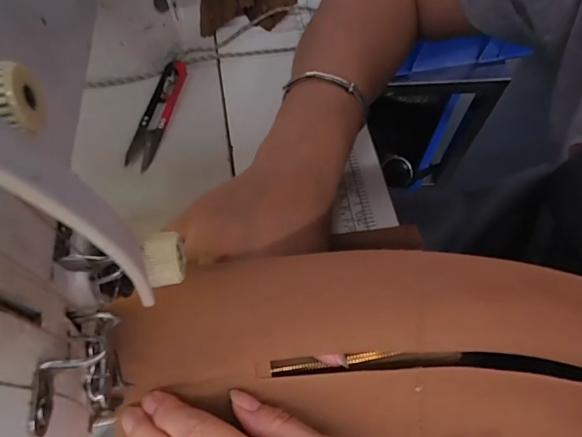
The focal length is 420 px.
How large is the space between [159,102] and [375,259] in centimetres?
23.4

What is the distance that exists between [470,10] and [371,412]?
0.281 meters

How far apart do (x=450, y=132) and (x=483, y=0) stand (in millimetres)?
603

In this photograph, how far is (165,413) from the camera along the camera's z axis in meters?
0.231

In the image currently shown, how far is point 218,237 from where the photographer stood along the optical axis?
0.237 metres

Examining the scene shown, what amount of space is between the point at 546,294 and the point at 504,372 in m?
0.060

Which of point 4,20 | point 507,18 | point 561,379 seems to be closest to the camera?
point 4,20

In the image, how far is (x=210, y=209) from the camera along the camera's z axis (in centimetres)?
24.9

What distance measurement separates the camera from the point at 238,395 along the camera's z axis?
23.8 cm

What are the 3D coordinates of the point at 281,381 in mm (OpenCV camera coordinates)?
(-6, 94, 243)

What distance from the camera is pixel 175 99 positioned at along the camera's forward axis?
35.8 centimetres

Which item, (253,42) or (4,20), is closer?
(4,20)

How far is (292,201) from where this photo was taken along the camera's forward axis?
249mm

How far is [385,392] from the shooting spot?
241 mm

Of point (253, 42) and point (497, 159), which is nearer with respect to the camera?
point (253, 42)

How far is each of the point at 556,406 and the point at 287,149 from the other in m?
0.207

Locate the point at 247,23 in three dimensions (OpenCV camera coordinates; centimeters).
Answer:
(-4.0, -18.2, 39.2)

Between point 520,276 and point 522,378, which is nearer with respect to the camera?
point 520,276

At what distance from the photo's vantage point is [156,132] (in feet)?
1.112

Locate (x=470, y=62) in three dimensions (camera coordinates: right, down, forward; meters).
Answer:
(0.301, -0.261, 0.708)

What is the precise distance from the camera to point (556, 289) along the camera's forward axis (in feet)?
0.621

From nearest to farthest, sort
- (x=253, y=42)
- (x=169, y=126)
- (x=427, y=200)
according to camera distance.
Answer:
(x=169, y=126) → (x=253, y=42) → (x=427, y=200)

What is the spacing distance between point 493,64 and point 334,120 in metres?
0.581
